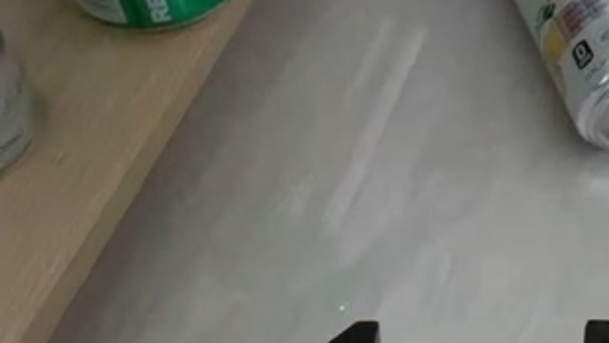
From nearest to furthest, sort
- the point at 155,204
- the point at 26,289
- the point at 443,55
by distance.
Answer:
the point at 26,289 < the point at 155,204 < the point at 443,55

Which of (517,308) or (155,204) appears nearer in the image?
(517,308)

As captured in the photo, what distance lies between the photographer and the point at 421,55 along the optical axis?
319mm

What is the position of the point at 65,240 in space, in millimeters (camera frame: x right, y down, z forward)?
(-72, 22, 209)

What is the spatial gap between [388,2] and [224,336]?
0.20 meters

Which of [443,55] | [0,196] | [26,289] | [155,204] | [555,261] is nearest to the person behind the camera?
[26,289]

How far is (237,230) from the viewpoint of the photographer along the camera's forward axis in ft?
0.87

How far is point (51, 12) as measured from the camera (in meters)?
0.28

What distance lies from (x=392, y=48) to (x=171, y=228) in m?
0.14

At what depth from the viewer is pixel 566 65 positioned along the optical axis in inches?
9.94

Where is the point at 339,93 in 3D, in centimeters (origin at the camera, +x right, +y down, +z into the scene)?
(1.8, -3.7, 30.7)

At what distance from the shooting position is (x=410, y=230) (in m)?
0.26

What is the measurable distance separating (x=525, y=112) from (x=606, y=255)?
0.268 ft

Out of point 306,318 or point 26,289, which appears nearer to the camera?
point 26,289

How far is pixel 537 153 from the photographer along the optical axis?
0.909 feet

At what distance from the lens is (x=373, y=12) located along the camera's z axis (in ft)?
1.12

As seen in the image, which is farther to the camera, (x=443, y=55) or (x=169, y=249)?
(x=443, y=55)

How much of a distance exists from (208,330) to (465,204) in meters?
0.12

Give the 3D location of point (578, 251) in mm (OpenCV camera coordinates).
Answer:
(112, 32, 244)

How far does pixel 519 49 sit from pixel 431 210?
112 mm

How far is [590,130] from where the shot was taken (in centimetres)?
25.0

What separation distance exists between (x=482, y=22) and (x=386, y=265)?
0.15m

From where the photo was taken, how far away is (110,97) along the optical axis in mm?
247
